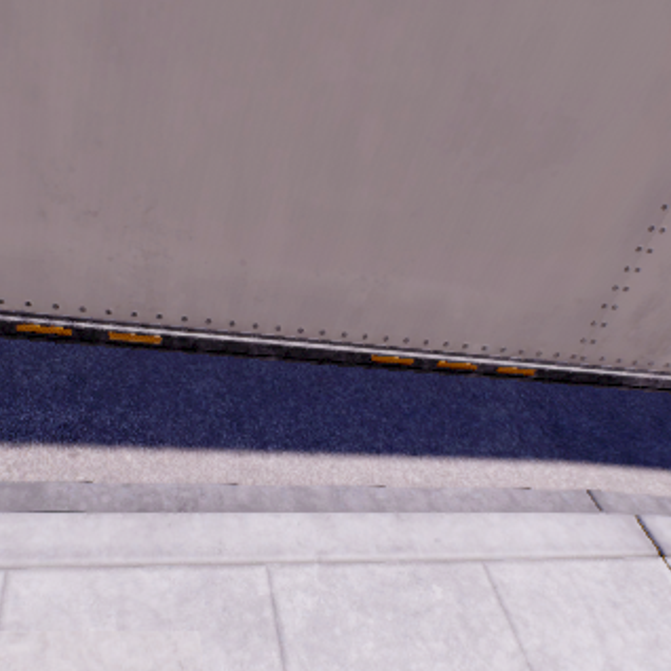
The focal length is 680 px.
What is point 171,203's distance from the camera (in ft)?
9.64

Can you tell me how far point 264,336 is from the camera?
3.46 m

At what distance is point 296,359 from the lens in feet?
11.8

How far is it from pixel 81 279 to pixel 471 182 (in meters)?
1.86

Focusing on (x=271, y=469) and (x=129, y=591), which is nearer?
(x=129, y=591)

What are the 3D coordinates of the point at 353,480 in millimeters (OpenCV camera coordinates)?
(104, 975, 4462)

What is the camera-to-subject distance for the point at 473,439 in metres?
5.14

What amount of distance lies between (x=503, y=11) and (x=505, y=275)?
1.27m

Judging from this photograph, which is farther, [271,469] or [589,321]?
[271,469]

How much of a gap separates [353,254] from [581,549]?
7.54 ft

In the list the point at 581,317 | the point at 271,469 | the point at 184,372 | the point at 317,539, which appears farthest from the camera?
the point at 184,372

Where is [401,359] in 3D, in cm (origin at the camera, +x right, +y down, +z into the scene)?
(35, 15, 374)

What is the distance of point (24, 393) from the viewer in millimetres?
4317

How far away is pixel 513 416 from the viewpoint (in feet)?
18.1

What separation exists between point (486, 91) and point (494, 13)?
0.30 m

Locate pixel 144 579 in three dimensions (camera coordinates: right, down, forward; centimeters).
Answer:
(-93, 119, 316)

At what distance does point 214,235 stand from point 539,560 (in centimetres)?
262

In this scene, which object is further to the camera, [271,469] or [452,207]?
[271,469]

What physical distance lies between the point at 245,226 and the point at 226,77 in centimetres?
66

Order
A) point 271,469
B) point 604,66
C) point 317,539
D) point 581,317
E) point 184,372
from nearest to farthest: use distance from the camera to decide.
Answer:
point 604,66
point 317,539
point 581,317
point 271,469
point 184,372

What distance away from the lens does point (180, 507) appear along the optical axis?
3810mm

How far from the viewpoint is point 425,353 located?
3782mm

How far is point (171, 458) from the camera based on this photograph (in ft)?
13.8
